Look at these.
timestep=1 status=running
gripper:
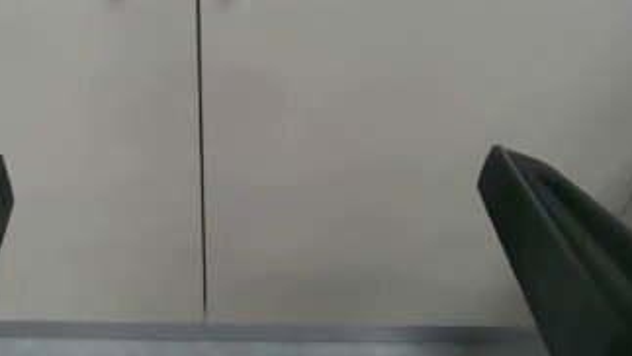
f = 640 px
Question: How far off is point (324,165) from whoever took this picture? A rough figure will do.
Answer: About 22 inches.

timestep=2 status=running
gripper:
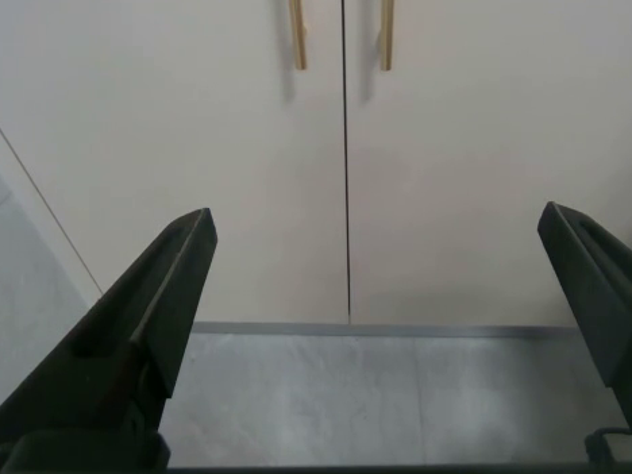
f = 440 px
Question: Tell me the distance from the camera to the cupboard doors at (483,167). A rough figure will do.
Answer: About 19 inches.

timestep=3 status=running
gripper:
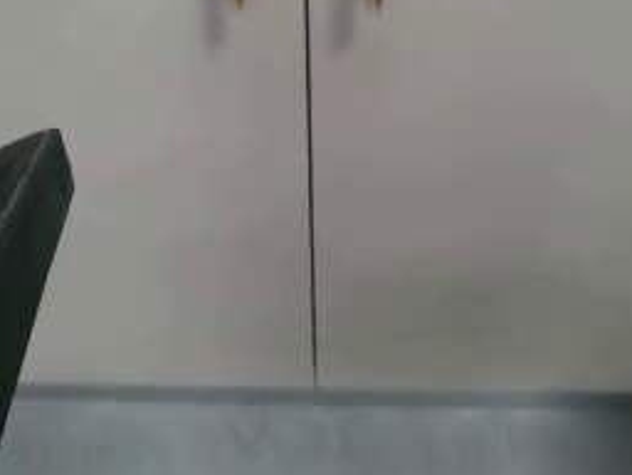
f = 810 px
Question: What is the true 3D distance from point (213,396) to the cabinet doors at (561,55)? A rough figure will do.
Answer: About 22 inches.

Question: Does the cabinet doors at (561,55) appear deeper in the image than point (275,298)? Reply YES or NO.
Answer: NO.

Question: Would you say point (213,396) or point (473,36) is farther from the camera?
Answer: Point (213,396).

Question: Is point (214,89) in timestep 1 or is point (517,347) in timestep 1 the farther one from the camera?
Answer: Point (517,347) in timestep 1.

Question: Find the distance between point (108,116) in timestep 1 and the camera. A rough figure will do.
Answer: About 20 inches.

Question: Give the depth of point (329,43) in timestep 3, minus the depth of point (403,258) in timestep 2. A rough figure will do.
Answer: -5 inches.

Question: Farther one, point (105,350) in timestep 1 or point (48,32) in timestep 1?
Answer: Point (105,350) in timestep 1.

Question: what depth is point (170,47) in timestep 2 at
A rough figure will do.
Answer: About 17 inches.

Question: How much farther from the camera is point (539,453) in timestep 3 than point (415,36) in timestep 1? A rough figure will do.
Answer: 14 inches.

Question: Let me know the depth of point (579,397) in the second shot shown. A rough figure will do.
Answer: About 28 inches.

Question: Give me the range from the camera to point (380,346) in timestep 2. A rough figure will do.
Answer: About 32 inches.

